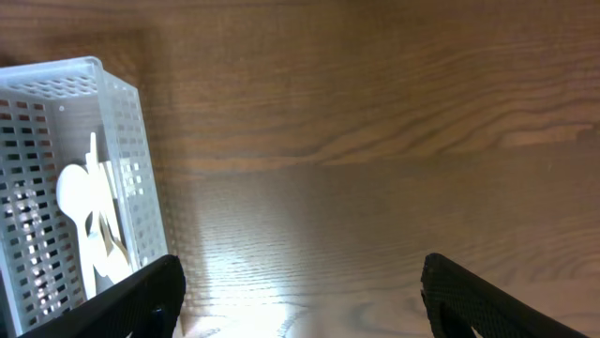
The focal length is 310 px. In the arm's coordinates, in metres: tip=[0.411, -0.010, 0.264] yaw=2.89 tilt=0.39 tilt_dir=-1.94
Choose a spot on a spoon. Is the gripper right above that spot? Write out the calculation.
Spoon: at (73, 186)
Going straight down, the gripper lands at: (287, 186)
Error right in the image: about -0.247 m
Error up in the image: about 0.001 m
Image right, in the arm's axes = (cos(yaw), sin(yaw)) = (cos(2.89), sin(2.89)) = (-0.969, 0.249)
Image up, in the arm's axes = (-sin(yaw), cos(yaw)) = (-0.249, -0.969)
Move = error right * image right + error up * image up = -0.247 * (-0.969, 0.249) + 0.001 * (-0.249, -0.969) = (0.239, -0.062) m
Target = tip + move = (0.411, -0.010) + (0.239, -0.062) = (0.650, -0.072) m
Length of the move = sqrt(0.239^2 + (-0.062)^2) = 0.247 m
Lined up (within 0.02 m)? 0.247 >= 0.02, so no
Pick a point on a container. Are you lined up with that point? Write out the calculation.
Container: at (66, 99)
Going straight down, the gripper lands at: (287, 186)
Error right in the image: about -0.257 m
Error up in the image: about 0.100 m
Image right, in the arm's axes = (cos(yaw), sin(yaw)) = (cos(2.89), sin(2.89)) = (-0.969, 0.249)
Image up, in the arm's axes = (-sin(yaw), cos(yaw)) = (-0.249, -0.969)
Move = error right * image right + error up * image up = -0.257 * (-0.969, 0.249) + 0.100 * (-0.249, -0.969) = (0.224, -0.161) m
Target = tip + move = (0.411, -0.010) + (0.224, -0.161) = (0.635, -0.171) m
Length of the move = sqrt(0.224^2 + (-0.161)^2) = 0.276 m
Lined up (within 0.02 m)? 0.276 >= 0.02, so no
